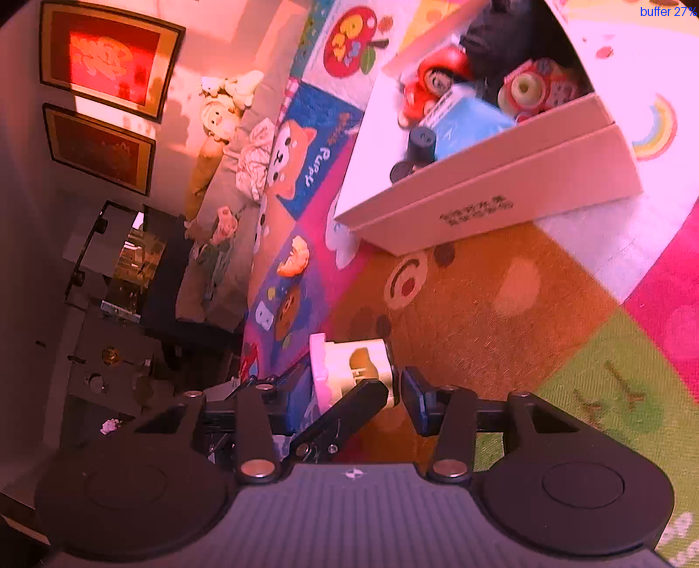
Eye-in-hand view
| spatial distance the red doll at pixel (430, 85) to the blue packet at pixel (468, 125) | 0.1 m |
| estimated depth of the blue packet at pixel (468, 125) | 0.2 m |
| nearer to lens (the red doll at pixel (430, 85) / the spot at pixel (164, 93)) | the red doll at pixel (430, 85) |
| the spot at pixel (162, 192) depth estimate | 2.2 m |
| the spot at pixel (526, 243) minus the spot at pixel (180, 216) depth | -2.2 m |
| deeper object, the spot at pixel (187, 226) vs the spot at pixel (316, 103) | the spot at pixel (187, 226) |
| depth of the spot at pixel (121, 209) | 2.3 m |
